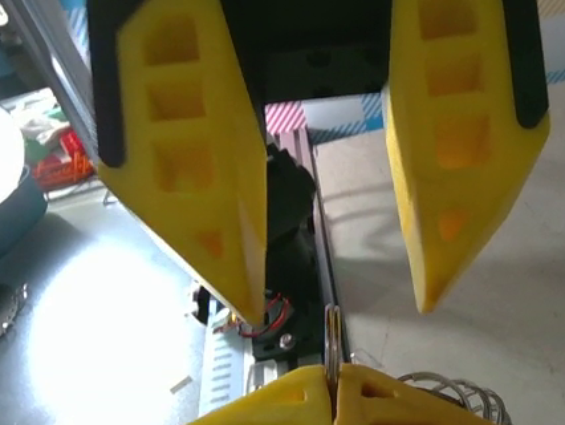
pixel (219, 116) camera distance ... 3.8 in.
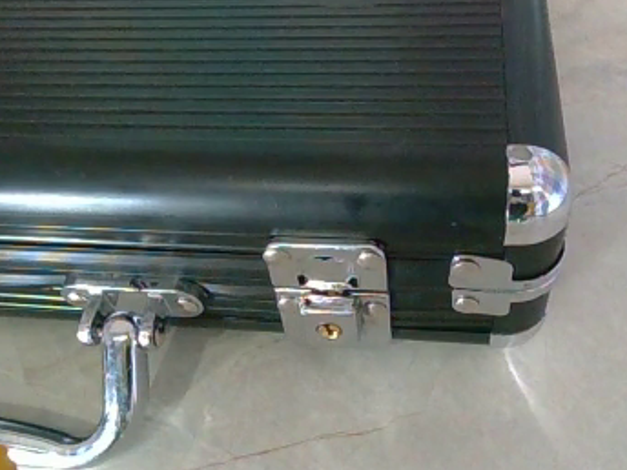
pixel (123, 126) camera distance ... 6.6 in.
